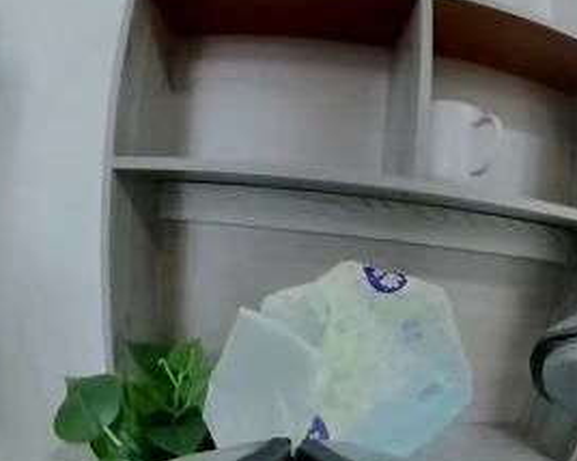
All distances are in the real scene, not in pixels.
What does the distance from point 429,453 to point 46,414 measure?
0.682 meters

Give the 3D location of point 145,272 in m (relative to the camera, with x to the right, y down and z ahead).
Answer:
(-0.185, 0.051, 0.399)

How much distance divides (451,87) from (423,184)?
8.82 inches

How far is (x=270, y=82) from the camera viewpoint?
43.6cm

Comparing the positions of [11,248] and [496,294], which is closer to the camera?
[496,294]

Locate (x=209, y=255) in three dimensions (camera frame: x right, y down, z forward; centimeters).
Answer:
(-10.9, 3.3, 44.3)

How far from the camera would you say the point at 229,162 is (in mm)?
308

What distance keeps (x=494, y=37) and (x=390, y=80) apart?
0.142 meters

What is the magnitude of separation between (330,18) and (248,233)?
0.295 meters

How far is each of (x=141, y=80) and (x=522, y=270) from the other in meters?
0.567

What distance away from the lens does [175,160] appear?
1.020 ft

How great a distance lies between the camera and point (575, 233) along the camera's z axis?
1.290ft

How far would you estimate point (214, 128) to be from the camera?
0.440 meters

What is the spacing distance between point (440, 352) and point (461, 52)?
42.6 cm

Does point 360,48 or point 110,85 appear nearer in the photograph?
point 110,85

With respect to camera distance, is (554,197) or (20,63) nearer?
(554,197)

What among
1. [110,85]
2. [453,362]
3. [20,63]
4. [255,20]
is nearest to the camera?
[453,362]

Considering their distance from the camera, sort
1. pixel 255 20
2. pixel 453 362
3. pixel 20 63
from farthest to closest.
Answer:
pixel 20 63, pixel 255 20, pixel 453 362

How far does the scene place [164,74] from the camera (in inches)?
16.17

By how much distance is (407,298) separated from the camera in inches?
5.99

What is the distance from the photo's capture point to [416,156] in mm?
304

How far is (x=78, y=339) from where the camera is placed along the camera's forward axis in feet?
1.533

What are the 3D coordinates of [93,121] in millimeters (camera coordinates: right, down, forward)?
(-294, -173, 454)
